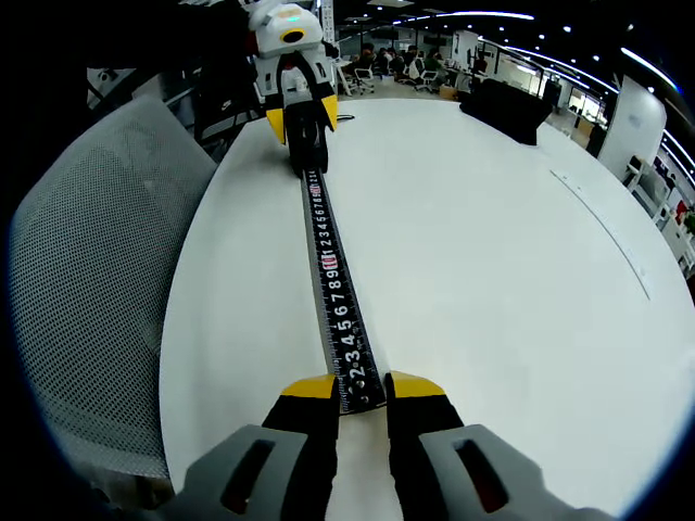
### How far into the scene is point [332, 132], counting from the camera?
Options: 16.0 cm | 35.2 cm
35.2 cm

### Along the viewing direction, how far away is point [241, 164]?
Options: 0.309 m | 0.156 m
0.309 m

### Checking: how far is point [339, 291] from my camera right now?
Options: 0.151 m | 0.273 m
0.151 m

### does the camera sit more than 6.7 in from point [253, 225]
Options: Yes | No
Yes

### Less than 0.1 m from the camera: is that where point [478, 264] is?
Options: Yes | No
No

